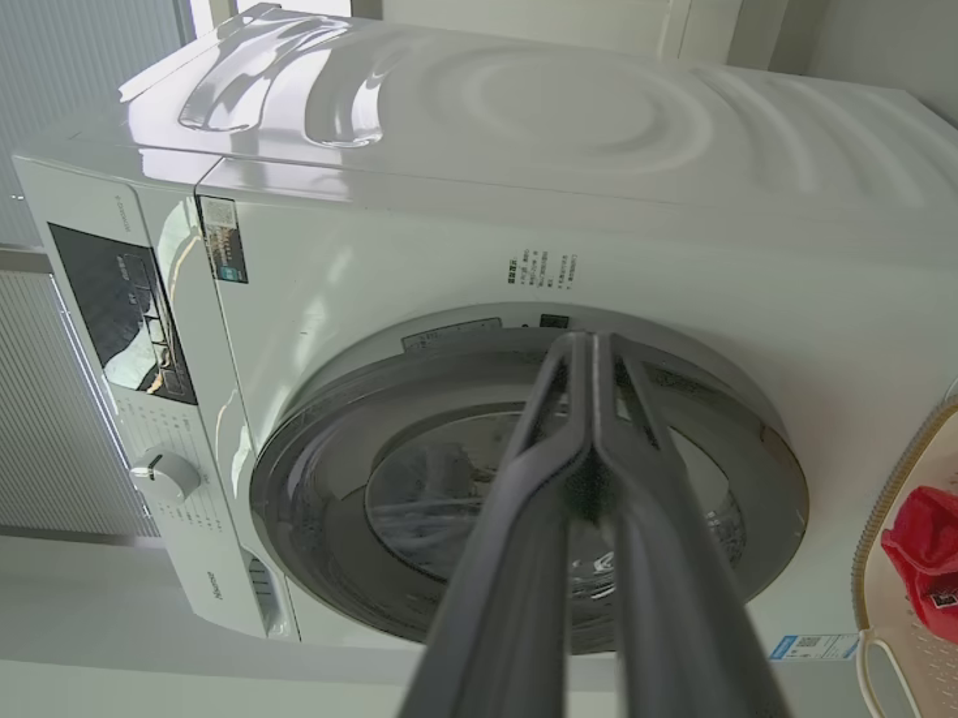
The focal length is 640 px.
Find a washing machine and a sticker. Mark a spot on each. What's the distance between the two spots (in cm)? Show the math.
Washing machine: pixel (360, 201), depth ≈ 44.9 cm
Sticker: pixel (222, 237), depth ≈ 45.3 cm
Difference across the image ≈ 10.3 cm
Depth difference = 45.3 − 44.9 = 0.4 cm
Distance = √(difference across the image² + depth difference²) = √(10.3² + 0.4²) = 10.3 cm
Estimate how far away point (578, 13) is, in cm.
138.5
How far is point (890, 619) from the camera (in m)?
0.62
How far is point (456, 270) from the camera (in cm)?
46.8
